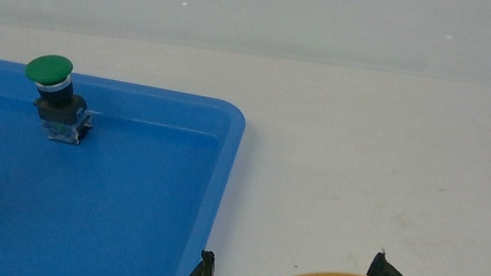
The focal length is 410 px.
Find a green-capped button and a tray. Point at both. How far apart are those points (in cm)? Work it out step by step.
Green-capped button: pixel (48, 69), depth: about 34.0 cm
Tray: pixel (55, 243), depth: about 31.4 cm
Difference across the image: about 14.3 cm
Depth difference = 34.0 - 31.4 = 2.6 cm
Total distance = sqrt(difference across the image^2 + depth difference^2) = sqrt(14.3^2 + 2.6^2) = 14.5 cm
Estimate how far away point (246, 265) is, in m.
0.315
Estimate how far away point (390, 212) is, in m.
0.367
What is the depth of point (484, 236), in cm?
35.6
